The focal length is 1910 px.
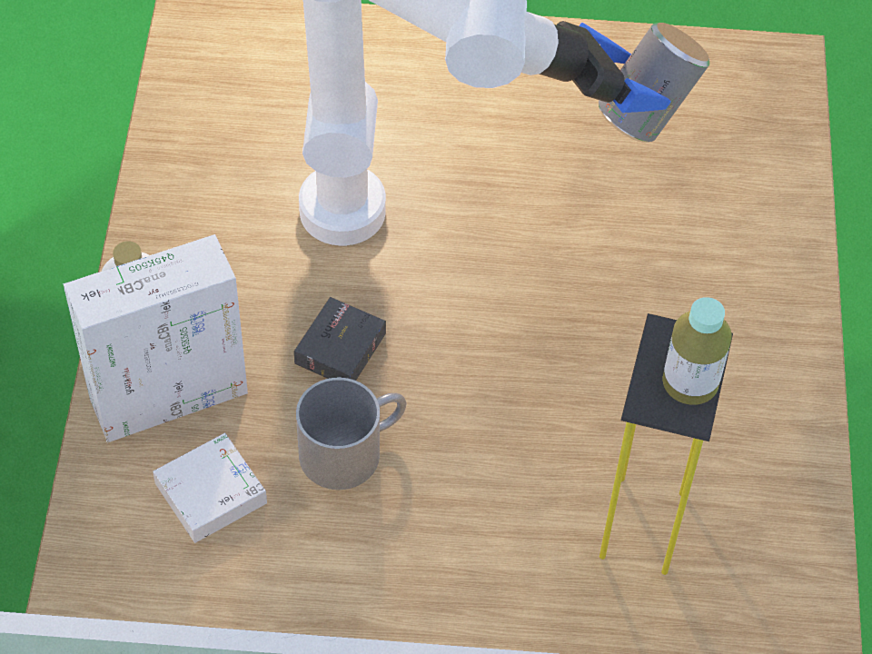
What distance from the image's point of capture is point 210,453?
6.647 feet

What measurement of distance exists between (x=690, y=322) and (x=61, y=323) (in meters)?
1.465

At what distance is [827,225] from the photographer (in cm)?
225.6

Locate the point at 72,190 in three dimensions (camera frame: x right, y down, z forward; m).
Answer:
(-0.583, -0.219, 3.067)

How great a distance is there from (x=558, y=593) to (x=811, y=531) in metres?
0.281

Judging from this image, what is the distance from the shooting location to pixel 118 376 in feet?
6.474

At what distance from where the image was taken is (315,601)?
1.961 m

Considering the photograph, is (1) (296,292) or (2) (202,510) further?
(1) (296,292)

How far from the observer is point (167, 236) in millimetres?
2222

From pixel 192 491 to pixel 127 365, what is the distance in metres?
0.150

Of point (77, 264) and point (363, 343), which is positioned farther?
point (77, 264)

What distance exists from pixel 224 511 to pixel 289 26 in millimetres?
715

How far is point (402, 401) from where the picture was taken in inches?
79.98

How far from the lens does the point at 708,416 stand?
1.756m

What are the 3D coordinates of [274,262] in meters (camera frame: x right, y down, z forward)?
(-0.186, -0.075, 2.205)

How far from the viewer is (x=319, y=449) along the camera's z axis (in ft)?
6.480

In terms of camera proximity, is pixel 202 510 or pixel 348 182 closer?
pixel 202 510
